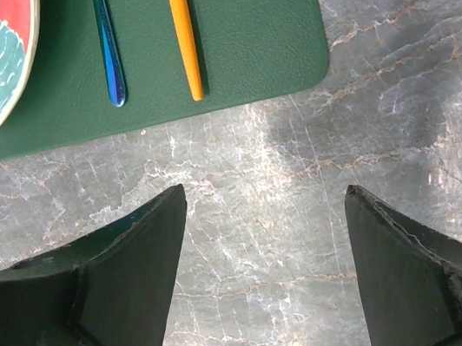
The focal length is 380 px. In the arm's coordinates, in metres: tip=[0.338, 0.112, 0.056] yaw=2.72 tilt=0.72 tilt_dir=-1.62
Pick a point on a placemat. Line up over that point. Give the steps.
Placemat: at (259, 30)
Spot straight below the gripper: (294, 162)
Offset right in the picture ≈ -0.018 m
Offset up in the picture ≈ 0.067 m
Picture right, in the arm's axes = (cos(yaw), sin(yaw)) = (cos(2.72), sin(2.72)) = (-0.912, 0.409)
Picture up, in the arm's axes = (-sin(yaw), cos(yaw)) = (-0.409, -0.912)
Move = offset right × picture right + offset up × picture up = -0.018 × (-0.912, 0.409) + 0.067 × (-0.409, -0.912) = (-0.011, -0.068) m
Target = tip + move = (0.338, 0.112) + (-0.011, -0.068) = (0.327, 0.044) m
Length of the move = √((-0.011)² + (-0.068)²) = 0.069 m
Lined up before the move (within 0.02 m)? 0.069 ≥ 0.02, so no
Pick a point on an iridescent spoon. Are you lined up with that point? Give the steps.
Iridescent spoon: at (110, 55)
Spot straight below the gripper: (294, 162)
Offset right in the picture ≈ -0.105 m
Offset up in the picture ≈ 0.055 m
Picture right, in the arm's axes = (cos(yaw), sin(yaw)) = (cos(2.72), sin(2.72)) = (-0.912, 0.409)
Picture up, in the arm's axes = (-sin(yaw), cos(yaw)) = (-0.409, -0.912)
Move = offset right × picture right + offset up × picture up = -0.105 × (-0.912, 0.409) + 0.055 × (-0.409, -0.912) = (0.073, -0.093) m
Target = tip + move = (0.338, 0.112) + (0.073, -0.093) = (0.411, 0.019) m
Length of the move = √(0.073² + (-0.093)²) = 0.118 m
Lined up (within 0.02 m)? 0.118 ≥ 0.02, so no
